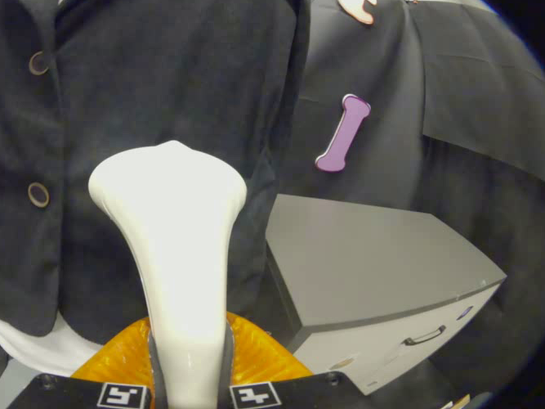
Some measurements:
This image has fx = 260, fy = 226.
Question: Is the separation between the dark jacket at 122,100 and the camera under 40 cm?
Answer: yes

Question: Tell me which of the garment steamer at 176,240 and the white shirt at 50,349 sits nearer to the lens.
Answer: the garment steamer

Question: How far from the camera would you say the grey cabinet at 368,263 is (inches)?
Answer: 12.4 in

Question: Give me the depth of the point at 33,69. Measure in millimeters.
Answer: 113 mm

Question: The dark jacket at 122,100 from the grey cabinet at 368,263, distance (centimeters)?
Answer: 33.1 cm

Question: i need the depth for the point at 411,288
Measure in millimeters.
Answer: 279 mm

